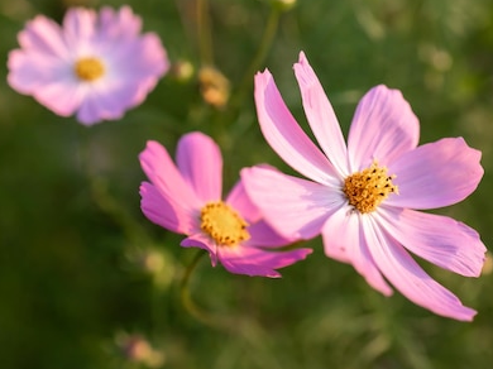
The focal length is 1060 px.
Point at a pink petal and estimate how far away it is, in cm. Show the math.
Location: (321, 116)
Opposite edges: (298, 54), (345, 176)
Span in pixels = sqrt((345 - 298)**2 + (176 - 54)**2) = 131 px
Physical span ~ 3.5 cm
Distance = focal length * physical span / span in pixels = 1060 * 3.5 / 131 = 28.3 cm
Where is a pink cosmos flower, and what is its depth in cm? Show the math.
Location: (368, 190)
Opposite edges: (257, 96), (474, 276)
Span in pixels = sqrt((474 - 257)**2 + (276 - 96)**2) = 282 px
Physical span ~ 7.5 cm
Distance = focal length * physical span / span in pixels = 1060 * 7.5 / 282 = 28.2 cm
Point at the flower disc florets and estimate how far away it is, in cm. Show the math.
Location: (368, 188)
Opposite edges: (348, 200), (393, 176)
Span in pixels = sqrt((393 - 348)**2 + (200 - 176)**2) = 51 px
Physical span ~ 1.4 cm
Distance = focal length * physical span / span in pixels = 1060 * 1.4 / 51 = 29.1 cm
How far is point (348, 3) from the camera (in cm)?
38.3
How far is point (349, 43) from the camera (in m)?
0.406
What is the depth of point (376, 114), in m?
0.295
